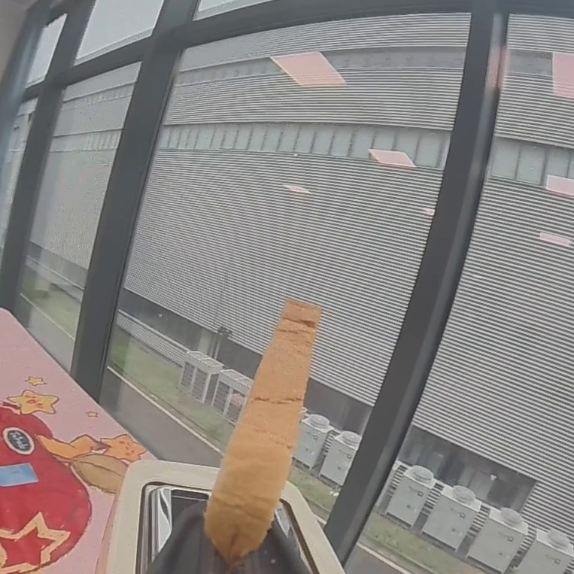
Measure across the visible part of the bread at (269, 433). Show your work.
Actual span ≈ 1.3 cm
Edge pixels: (237, 422), (296, 442)
Apparent span = sqrt((296 - 237)^2 + (442 - 422)^2) = 62 px
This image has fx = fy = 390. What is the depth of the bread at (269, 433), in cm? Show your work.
Distance = focal length * actual span / apparent span = 390 * 1.3 / 62 = 8.2 cm
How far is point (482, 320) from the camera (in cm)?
87.2
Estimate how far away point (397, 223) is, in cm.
104.8
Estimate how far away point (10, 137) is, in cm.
310.6
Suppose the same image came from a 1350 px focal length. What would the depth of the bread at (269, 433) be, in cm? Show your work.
Distance = focal length * actual span / apparent span = 1350 * 1.3 / 62 = 28.3 cm
